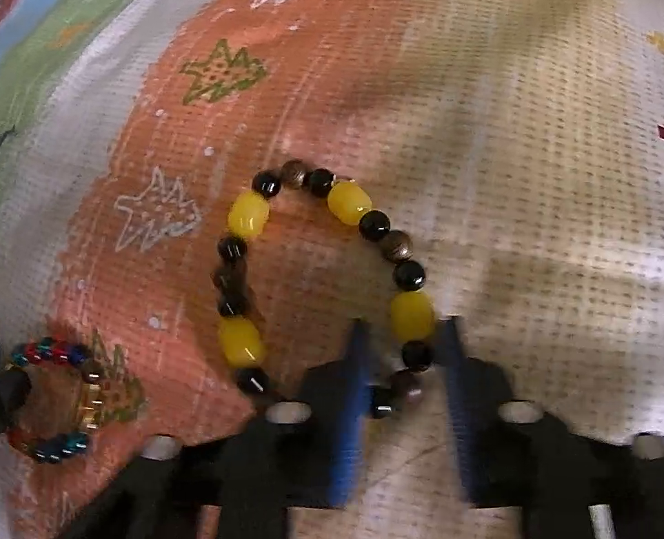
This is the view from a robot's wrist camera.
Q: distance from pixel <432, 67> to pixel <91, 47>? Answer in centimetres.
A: approximately 19.3 cm
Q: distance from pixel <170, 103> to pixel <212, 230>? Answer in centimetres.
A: approximately 6.8 cm
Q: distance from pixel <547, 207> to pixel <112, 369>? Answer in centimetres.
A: approximately 15.6 cm
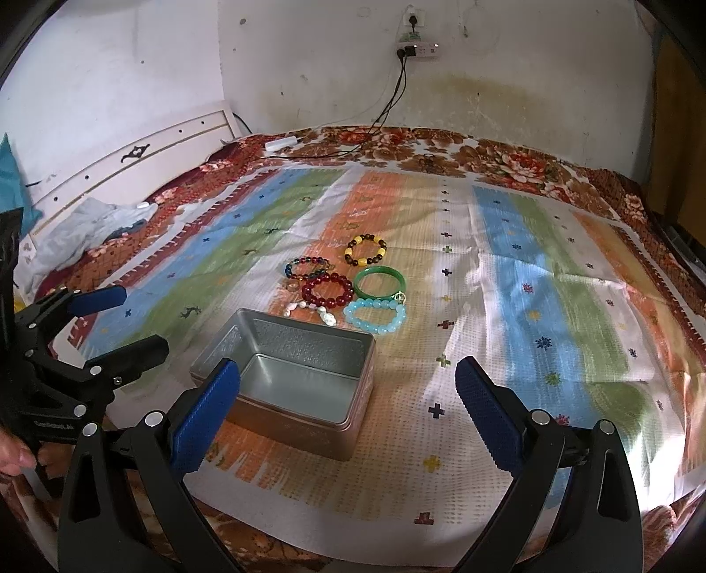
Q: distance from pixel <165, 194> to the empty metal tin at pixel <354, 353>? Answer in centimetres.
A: approximately 89.3 cm
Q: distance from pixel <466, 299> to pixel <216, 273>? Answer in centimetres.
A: approximately 38.8 cm
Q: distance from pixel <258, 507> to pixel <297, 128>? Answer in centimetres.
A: approximately 135.2 cm
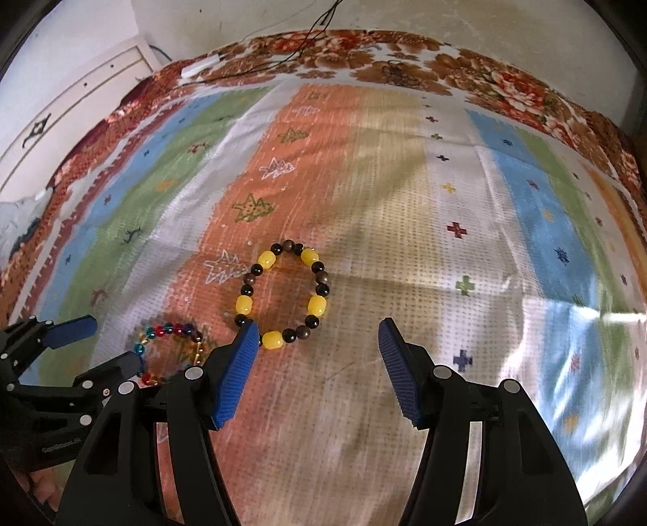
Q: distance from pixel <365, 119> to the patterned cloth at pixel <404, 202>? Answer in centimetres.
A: approximately 17.3 cm
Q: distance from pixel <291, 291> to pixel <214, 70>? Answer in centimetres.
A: approximately 76.2 cm
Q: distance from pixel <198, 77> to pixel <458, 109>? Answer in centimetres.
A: approximately 71.9 cm
